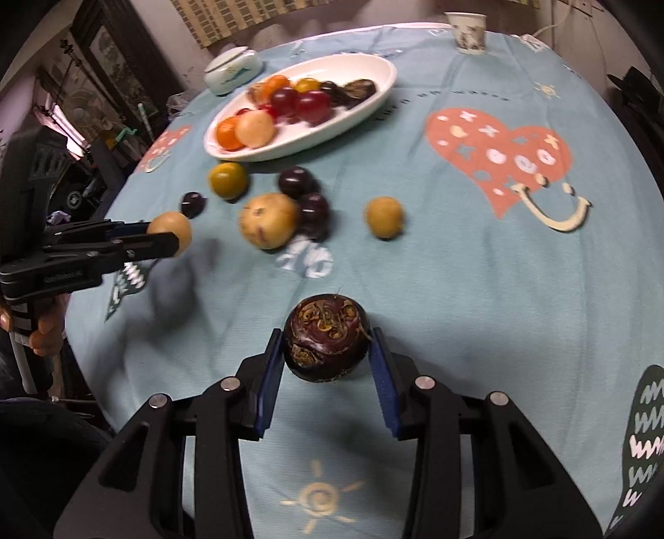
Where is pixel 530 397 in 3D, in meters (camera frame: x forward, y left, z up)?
(0.100, -0.117, -0.073)

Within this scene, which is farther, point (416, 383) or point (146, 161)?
point (146, 161)

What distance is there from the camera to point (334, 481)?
11.3 cm

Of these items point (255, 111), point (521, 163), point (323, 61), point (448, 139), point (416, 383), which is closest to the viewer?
point (416, 383)

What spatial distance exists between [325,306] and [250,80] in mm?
561

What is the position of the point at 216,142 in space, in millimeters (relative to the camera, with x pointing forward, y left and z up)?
(262, 137, 157)

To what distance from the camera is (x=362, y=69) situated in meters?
0.269

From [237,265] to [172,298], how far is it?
8.0 cm

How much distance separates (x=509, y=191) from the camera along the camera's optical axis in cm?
15.6

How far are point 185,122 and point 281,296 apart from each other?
1.664ft

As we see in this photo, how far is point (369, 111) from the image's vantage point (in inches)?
8.10

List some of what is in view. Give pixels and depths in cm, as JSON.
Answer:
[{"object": "plate", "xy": [375, 99], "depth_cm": 19.6}]

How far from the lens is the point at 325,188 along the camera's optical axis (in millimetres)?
208

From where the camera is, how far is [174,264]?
0.751ft

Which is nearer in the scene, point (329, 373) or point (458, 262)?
point (329, 373)

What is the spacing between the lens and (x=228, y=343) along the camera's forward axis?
0.173 metres

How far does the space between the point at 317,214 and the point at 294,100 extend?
167mm

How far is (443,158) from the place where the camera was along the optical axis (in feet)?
0.607
